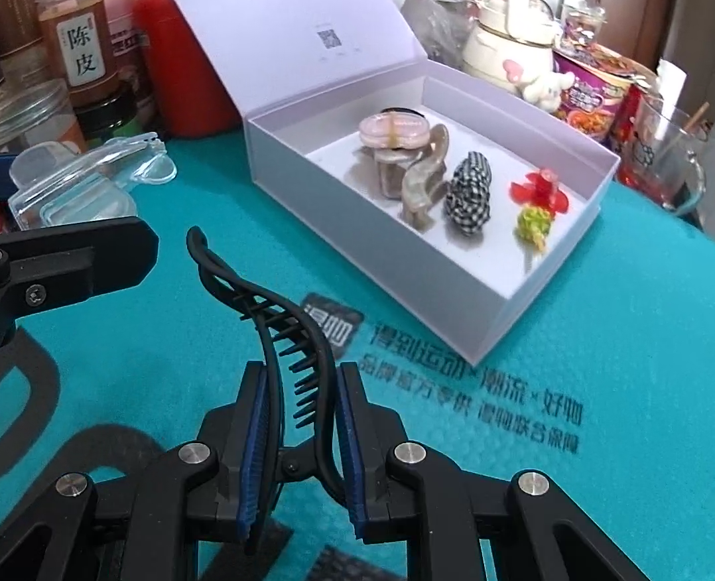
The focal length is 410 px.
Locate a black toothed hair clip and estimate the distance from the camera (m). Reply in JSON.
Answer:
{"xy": [271, 318], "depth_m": 0.125}

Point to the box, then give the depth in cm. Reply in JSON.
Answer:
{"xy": [457, 305], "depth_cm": 21.0}

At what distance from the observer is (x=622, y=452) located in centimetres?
19.0

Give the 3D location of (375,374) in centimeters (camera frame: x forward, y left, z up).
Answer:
(21.6, -1.0, -4.5)

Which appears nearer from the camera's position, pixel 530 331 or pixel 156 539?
pixel 156 539

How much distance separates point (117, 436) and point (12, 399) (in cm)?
8.1

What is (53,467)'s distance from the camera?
0.509 ft

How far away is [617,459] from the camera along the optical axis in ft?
0.61

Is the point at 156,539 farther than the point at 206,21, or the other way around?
the point at 206,21

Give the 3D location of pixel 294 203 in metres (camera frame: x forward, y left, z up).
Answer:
(0.284, 0.045, 0.062)

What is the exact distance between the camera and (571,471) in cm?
18.4

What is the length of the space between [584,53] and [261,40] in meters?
0.40

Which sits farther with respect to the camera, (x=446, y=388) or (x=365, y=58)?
(x=365, y=58)

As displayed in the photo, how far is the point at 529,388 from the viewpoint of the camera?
21.7cm

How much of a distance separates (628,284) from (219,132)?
15.20 inches

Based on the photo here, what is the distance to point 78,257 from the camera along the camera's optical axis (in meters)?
0.07

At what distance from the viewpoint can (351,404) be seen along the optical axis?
0.09 meters

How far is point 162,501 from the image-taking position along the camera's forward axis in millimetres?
59

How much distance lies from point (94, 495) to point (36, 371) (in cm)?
19.4
